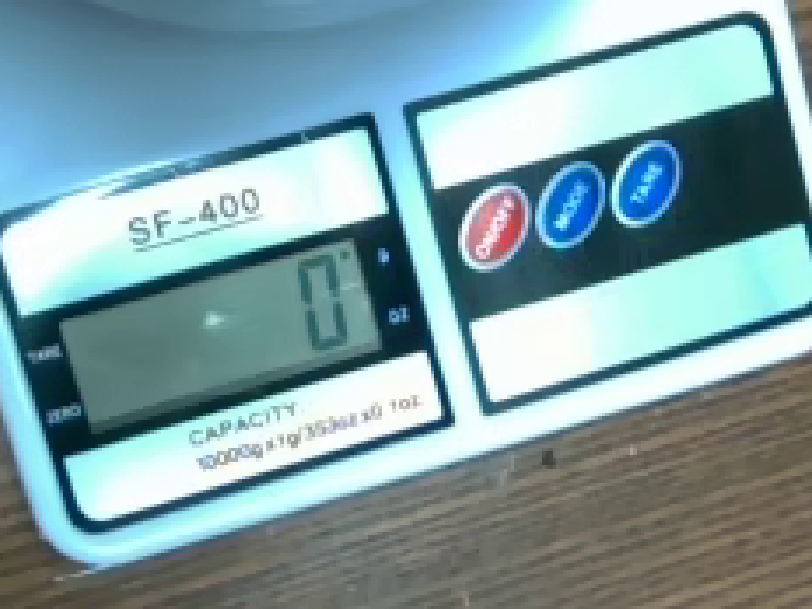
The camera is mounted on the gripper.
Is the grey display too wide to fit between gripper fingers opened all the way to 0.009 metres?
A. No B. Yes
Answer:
B
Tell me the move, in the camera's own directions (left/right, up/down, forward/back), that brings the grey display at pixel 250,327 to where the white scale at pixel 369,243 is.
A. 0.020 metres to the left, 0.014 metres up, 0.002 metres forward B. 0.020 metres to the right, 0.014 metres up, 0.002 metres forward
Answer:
B
